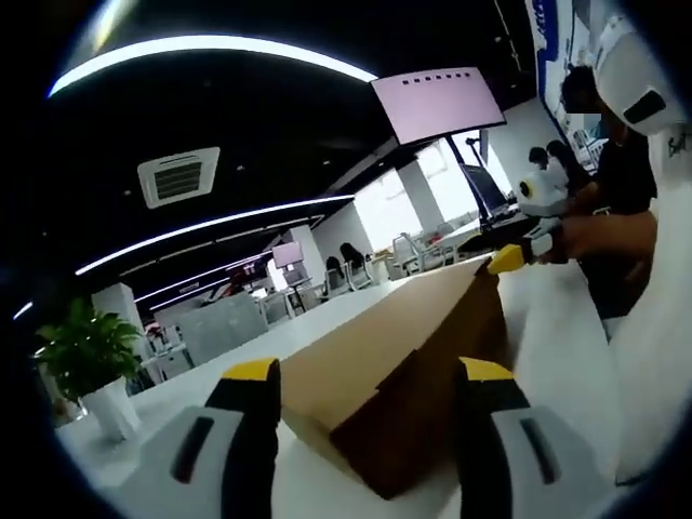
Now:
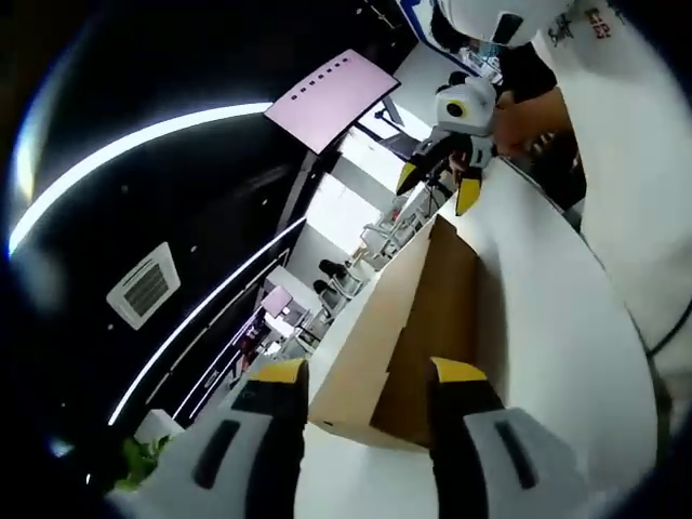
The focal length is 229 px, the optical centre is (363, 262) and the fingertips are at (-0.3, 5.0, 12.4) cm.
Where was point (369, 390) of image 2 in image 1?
[345, 395]
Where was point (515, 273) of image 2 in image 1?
[533, 352]
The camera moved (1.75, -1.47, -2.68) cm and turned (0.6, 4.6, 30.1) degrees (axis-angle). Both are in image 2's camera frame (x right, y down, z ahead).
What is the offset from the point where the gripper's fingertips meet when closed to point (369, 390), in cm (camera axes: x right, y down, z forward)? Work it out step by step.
Match in image 1: (345, 395)
Lens distortion: too large to triangulate
Depth by eye ≈ 14.1 cm
Right of the camera ≈ 0.4 cm
Down from the camera ≈ 9.0 cm
Offset = (right, down, depth) - fingertips = (0.4, 9.0, 14.1) - (-0.3, 5.0, 12.4) = (0.7, 4.0, 1.7) cm
If I closed now, would that point be between the fingertips? no
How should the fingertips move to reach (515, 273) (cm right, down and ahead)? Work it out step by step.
Match in image 1: (533, 352)
Lens distortion: too large to triangulate
Depth by eye ≈ 22.5 cm
Right of the camera ≈ 17.9 cm
Down from the camera ≈ 1.3 cm
Offset = (right, down, depth) - fingertips = (17.9, 1.3, 22.5) - (-0.3, 5.0, 12.4) = (18.2, -3.7, 10.1) cm
If I closed now, would that point be between the fingertips? no
